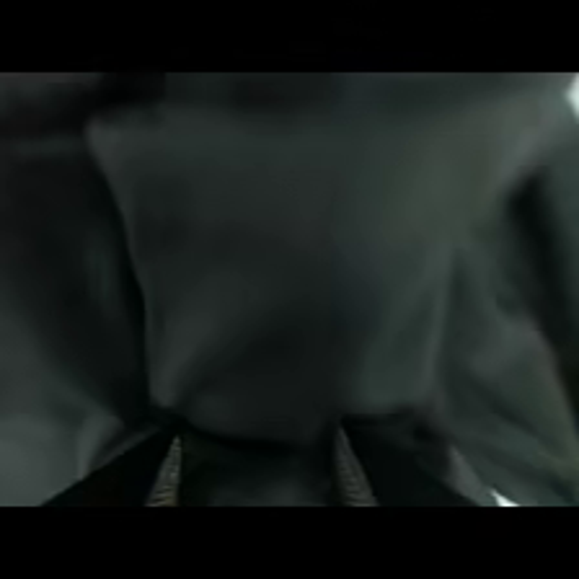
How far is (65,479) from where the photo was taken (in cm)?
23.4
